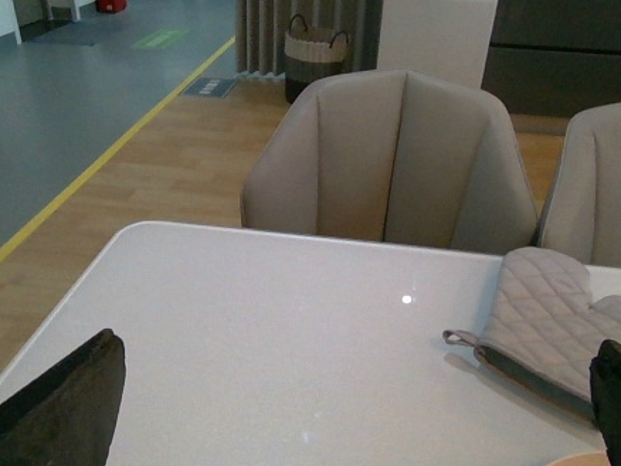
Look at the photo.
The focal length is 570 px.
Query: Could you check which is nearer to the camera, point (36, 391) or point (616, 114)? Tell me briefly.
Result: Point (36, 391), it seems.
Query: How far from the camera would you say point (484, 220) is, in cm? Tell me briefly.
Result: Depth: 87.9 centimeters.
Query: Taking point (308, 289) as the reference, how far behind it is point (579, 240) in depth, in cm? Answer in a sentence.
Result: The gap is 13.0 centimeters.
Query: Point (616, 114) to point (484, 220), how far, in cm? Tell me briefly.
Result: Around 24.7 centimeters, point to point.
